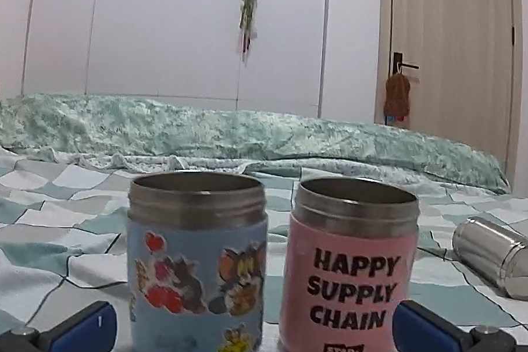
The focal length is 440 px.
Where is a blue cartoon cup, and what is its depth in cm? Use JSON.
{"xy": [197, 284], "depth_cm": 21.4}
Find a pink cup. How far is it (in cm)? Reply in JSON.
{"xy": [351, 275], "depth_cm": 23.3}
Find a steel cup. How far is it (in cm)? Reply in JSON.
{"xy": [503, 256], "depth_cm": 39.1}
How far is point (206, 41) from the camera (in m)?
2.188
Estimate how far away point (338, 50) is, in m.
2.189
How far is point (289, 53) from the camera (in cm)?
219.5
